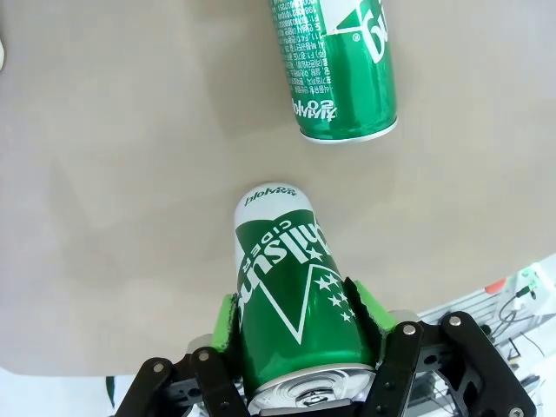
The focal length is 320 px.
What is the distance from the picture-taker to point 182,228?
212 millimetres

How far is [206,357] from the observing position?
0.10 meters

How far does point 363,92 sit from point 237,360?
0.400 feet

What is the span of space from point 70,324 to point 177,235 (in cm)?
18.2

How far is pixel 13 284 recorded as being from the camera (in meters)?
0.23

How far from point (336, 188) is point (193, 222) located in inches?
3.92

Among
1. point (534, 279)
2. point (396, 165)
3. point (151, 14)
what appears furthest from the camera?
point (534, 279)

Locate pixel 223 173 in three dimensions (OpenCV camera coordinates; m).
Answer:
(-0.034, -0.025, 0.192)

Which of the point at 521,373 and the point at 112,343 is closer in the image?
the point at 112,343

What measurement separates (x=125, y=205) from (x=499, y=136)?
0.28 metres

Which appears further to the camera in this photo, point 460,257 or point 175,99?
point 460,257

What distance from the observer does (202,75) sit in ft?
0.52

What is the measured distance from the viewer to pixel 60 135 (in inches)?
6.50

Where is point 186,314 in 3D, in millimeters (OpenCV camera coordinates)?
(-82, 89, 260)

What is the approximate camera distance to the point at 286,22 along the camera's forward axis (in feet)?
0.38

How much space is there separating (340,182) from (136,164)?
0.431ft

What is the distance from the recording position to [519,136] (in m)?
0.19

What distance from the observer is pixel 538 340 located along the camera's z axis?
2.242 ft

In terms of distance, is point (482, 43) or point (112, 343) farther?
point (112, 343)

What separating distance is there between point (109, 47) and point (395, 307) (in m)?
0.31

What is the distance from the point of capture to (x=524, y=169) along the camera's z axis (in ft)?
0.69

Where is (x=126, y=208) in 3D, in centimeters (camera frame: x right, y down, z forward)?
(-10.5, -0.4, 19.9)

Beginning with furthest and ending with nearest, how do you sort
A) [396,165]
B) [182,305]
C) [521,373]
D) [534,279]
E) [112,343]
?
[521,373] > [534,279] > [112,343] > [182,305] > [396,165]
